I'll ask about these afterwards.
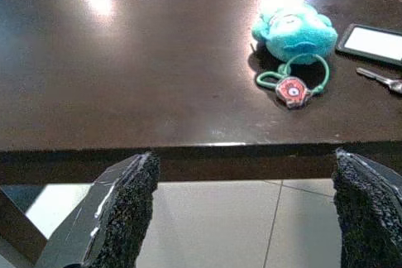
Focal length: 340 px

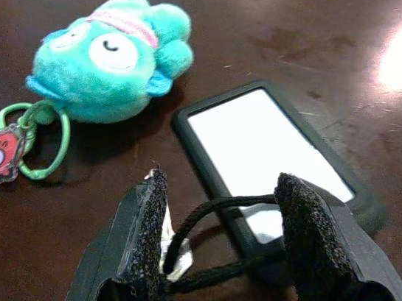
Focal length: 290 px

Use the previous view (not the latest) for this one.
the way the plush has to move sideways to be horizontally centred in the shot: left.
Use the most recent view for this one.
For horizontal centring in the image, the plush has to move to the right.
